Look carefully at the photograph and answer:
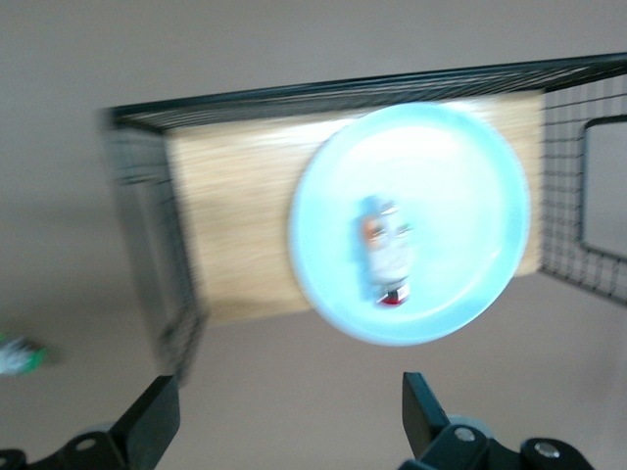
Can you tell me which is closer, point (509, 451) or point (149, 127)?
point (509, 451)

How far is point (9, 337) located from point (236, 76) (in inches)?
15.81

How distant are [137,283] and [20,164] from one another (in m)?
0.175

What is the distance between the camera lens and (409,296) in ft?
1.013

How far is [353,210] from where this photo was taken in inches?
11.55

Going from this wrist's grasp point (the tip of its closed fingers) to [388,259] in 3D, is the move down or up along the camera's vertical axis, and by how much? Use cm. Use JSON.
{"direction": "up", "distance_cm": 4.7}

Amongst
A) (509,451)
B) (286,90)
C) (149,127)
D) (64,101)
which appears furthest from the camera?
(64,101)

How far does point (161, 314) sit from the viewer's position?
0.462 meters

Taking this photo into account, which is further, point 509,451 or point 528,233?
point 528,233

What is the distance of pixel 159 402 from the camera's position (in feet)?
0.431

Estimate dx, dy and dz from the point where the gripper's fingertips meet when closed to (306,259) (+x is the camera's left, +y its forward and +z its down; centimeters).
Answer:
(-0.2, 12.5, -4.7)

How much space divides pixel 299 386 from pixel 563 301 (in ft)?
1.281

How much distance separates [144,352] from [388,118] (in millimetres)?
402

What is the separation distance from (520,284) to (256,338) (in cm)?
36.5

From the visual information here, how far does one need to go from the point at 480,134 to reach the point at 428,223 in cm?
7.6

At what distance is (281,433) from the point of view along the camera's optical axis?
521 mm

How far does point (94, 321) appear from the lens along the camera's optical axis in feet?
1.482

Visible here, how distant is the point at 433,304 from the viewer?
1.037 feet

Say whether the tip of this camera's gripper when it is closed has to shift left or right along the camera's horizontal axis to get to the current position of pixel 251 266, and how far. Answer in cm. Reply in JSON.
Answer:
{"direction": "left", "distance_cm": 4.1}

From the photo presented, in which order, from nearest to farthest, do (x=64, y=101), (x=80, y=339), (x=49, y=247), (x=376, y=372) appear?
1. (x=64, y=101)
2. (x=49, y=247)
3. (x=80, y=339)
4. (x=376, y=372)

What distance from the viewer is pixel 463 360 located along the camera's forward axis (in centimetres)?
53.4

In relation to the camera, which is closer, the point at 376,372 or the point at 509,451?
the point at 509,451

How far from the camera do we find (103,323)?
0.454 metres

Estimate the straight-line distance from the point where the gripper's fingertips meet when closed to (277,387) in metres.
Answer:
0.369

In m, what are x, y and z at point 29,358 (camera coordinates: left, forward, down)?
(0.330, 0.433, 0.138)

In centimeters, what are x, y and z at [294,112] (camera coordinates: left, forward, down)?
(1.6, 27.0, -9.1)

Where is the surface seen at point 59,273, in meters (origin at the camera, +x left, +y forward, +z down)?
(0.297, 0.434, 0.040)
